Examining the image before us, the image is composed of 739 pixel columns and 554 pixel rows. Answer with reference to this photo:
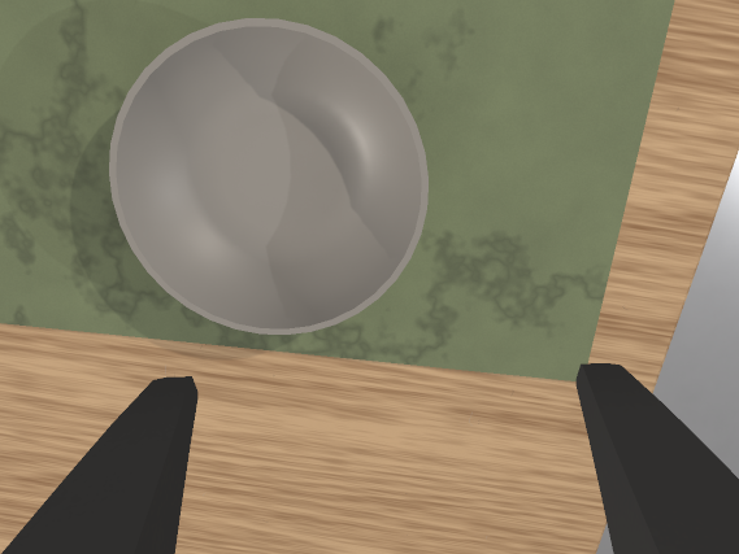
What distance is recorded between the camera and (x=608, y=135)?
295mm

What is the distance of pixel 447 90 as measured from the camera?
0.955 feet

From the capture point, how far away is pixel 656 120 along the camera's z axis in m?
0.29

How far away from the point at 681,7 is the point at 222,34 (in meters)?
0.19

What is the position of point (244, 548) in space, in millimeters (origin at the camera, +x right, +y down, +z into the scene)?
(-75, 164, 391)

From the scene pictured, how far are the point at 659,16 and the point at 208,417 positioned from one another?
296mm

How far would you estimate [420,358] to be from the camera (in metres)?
0.34

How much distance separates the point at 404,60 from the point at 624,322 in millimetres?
170

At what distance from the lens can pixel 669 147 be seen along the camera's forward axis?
0.980ft

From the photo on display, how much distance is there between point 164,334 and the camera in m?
0.34

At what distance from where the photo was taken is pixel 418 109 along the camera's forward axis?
0.966ft

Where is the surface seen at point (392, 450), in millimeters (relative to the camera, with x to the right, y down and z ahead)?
(13, 97, 363)

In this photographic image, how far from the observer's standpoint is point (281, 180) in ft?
1.00
